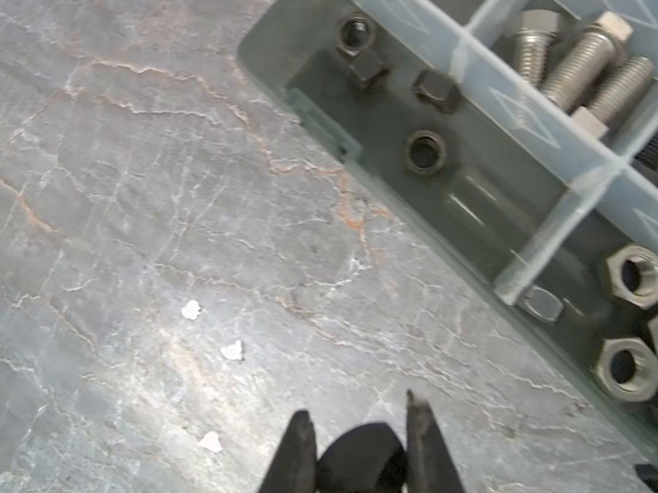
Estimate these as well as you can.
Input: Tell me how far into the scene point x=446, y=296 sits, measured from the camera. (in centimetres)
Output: 21.8
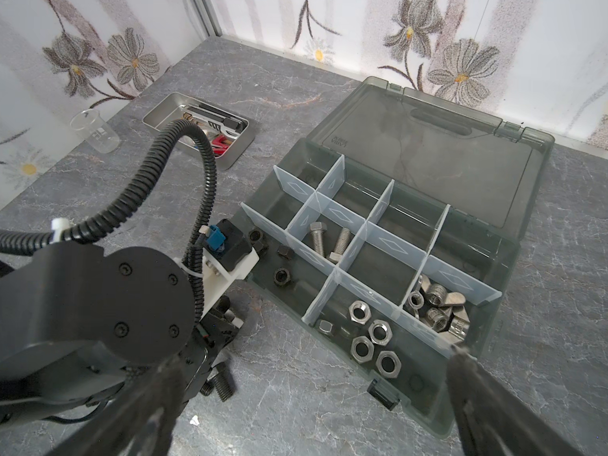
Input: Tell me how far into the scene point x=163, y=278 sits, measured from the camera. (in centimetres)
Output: 15.5
